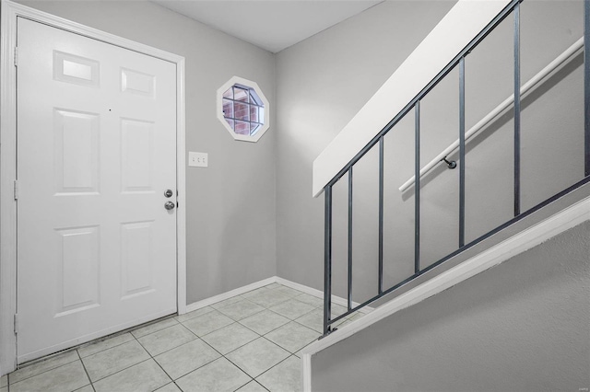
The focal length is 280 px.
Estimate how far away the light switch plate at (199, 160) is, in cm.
240.8
